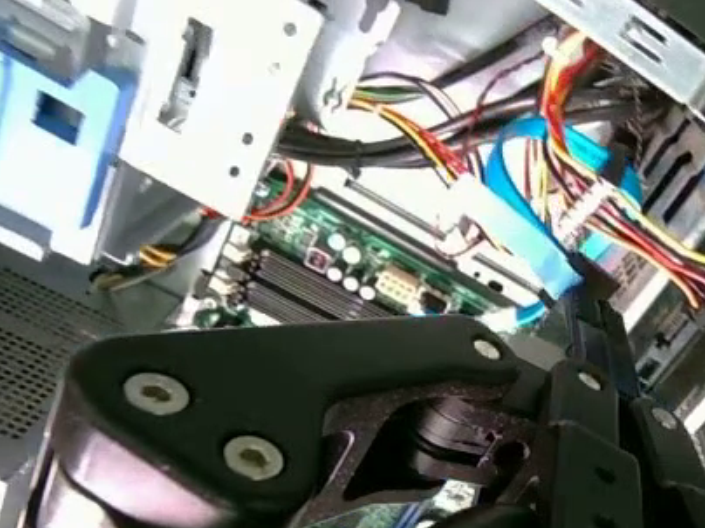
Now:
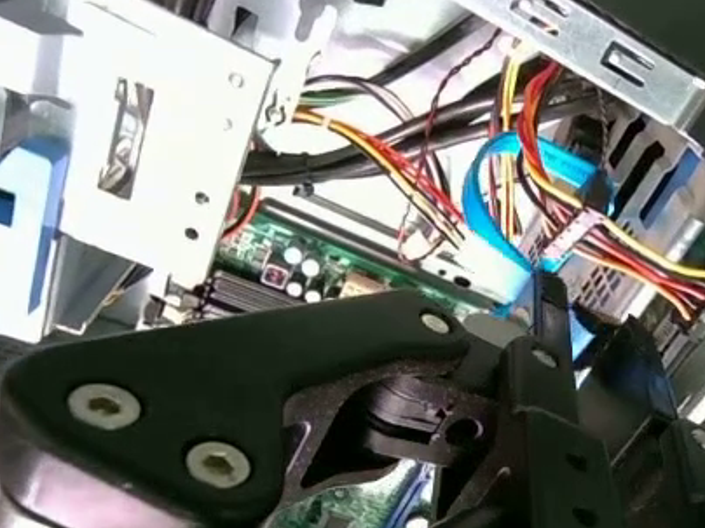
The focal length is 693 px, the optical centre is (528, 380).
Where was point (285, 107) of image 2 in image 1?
[342, 92]
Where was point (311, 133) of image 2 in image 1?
[364, 120]
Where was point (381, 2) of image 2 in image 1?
[444, 12]
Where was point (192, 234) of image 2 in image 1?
[235, 172]
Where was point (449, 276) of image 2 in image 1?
[483, 279]
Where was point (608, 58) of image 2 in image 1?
[628, 32]
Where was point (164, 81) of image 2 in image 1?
[225, 23]
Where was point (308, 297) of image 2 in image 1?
[346, 283]
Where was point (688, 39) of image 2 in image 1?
[703, 17]
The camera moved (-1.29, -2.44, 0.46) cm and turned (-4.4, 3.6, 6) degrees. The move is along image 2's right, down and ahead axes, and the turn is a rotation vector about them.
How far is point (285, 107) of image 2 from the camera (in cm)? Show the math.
In image 1: (342, 92)
Lens distortion: small
With the camera's turn undone = (342, 92) rotated by (4.4, -3.6, -6) degrees = (253, 46)
Disparity in y = 46 - 107 = -61 px
Pixels from centre = 46 - 380 = -334 px
Depth = (focal length × move down - pixels from centre × move ahead) / disparity = (693 × (-2.44) - (-334) × 0.46) / (-61) = (-1690.92 - (-153.64)) / (-61) = -1537.28 / (-61) = 25.2 cm
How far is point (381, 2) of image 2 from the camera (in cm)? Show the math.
In image 1: (444, 12)
Lens distortion: small
With the camera's turn undone = (444, 12) rotated by (4.4, -3.6, -6) degrees = (351, -50)
Disparity in y = -50 - 2 = -52 px
Pixels from centre = -50 - 380 = -430 px
Depth = (focal length × move down - pixels from centre × move ahead) / disparity = (693 × (-2.44) - (-430) × 0.46) / (-52) = (-1690.92 - (-197.8)) / (-52) = -1493.12 / (-52) = 28.7 cm
